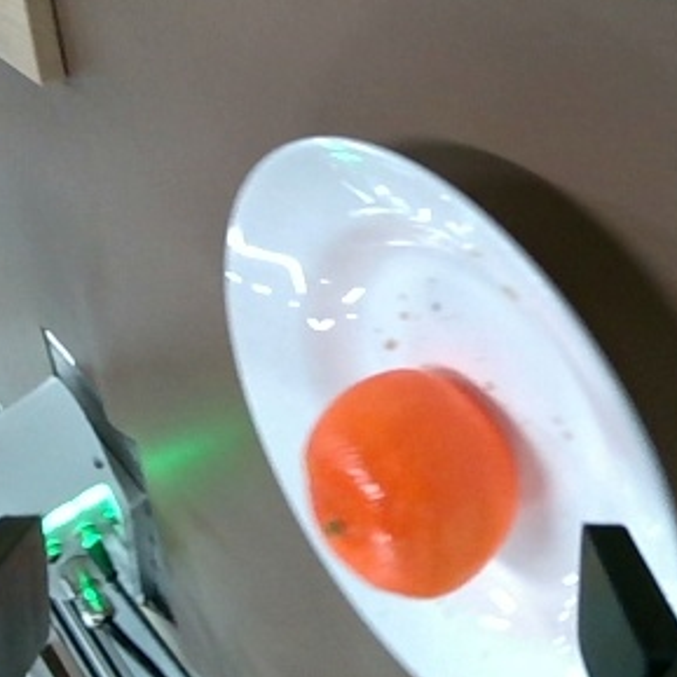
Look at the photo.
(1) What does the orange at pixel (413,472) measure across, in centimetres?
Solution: I'd put it at 6.9 centimetres.
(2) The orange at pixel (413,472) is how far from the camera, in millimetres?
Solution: Estimated at 277 millimetres.
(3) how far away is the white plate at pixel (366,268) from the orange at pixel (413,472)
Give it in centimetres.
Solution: Roughly 7.9 centimetres in a straight line.
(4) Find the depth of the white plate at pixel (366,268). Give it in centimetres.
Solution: It's about 32.7 centimetres away.
